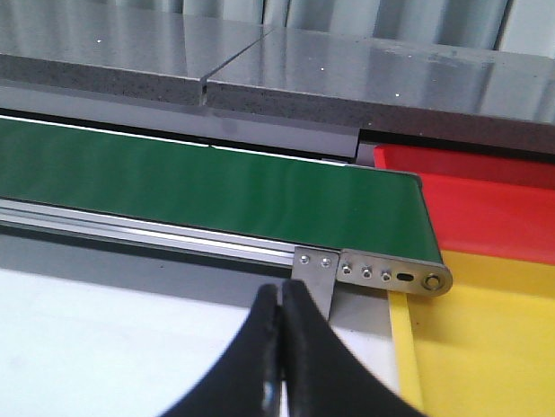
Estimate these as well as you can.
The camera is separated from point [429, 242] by 0.342 metres.
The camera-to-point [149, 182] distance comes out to 0.389 metres.
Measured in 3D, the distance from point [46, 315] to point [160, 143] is 0.200 metres.
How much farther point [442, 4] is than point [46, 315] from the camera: 0.747 metres.
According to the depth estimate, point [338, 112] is 0.593 metres from the camera.
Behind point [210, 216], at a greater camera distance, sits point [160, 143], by 0.114 metres.
